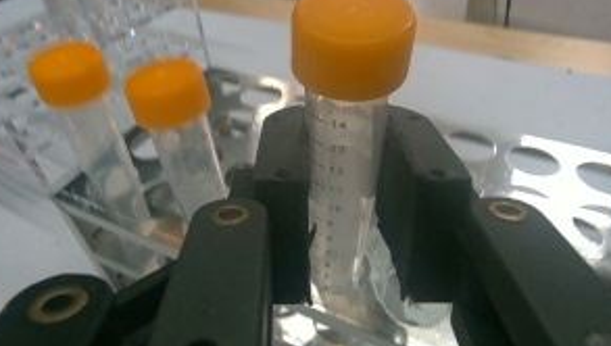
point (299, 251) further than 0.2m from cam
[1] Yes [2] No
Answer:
[2] No
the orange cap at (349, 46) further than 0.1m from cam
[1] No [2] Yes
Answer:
[1] No
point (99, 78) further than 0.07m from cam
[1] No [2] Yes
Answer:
[2] Yes
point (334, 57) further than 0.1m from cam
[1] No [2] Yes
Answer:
[1] No
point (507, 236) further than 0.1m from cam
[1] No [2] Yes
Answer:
[1] No
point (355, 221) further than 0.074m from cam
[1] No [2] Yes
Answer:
[2] Yes
